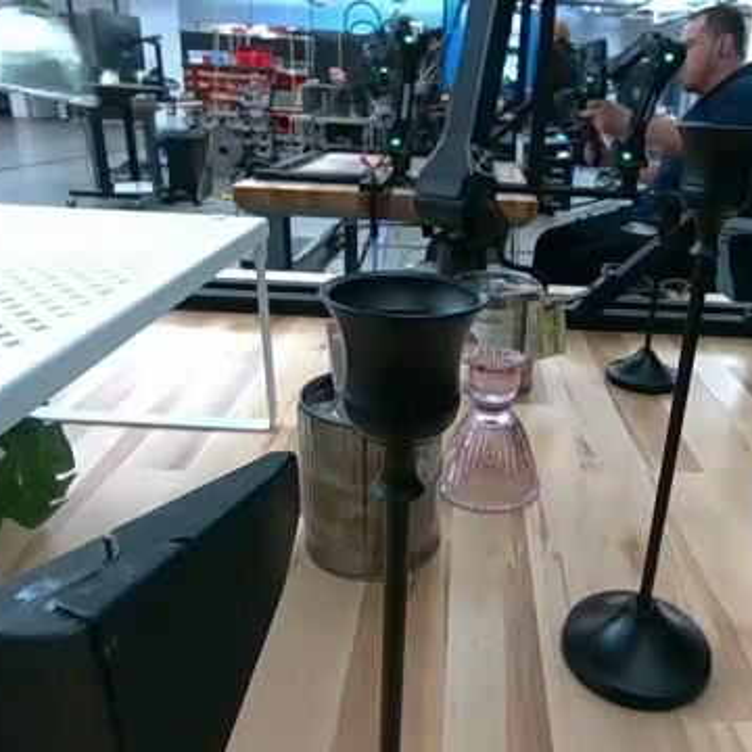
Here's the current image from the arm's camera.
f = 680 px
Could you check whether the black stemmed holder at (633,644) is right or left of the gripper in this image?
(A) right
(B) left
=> A
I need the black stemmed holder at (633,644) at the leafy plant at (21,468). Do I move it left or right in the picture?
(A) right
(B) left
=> B
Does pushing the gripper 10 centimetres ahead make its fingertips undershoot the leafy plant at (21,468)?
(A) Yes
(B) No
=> A
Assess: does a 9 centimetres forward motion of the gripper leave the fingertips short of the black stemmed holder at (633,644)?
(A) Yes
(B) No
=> A
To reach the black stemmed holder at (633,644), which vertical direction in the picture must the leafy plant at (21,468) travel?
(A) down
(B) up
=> A
